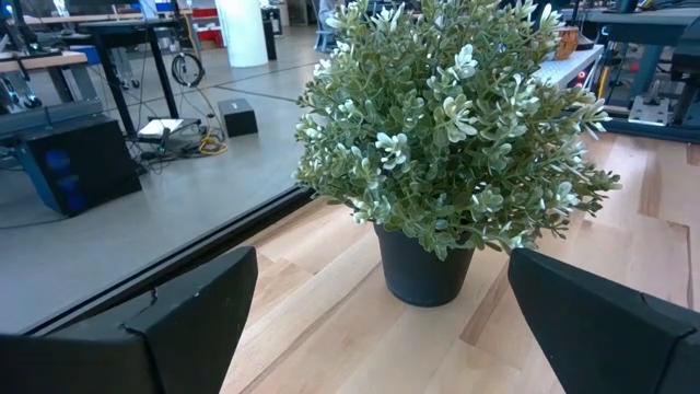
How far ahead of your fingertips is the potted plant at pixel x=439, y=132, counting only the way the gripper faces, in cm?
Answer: around 8.3 cm
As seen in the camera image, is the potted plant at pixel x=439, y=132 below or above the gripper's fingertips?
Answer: above
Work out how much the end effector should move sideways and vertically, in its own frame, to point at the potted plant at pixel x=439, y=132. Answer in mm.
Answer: 33 mm to the right / 26 mm up
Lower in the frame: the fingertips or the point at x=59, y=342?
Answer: the point at x=59, y=342
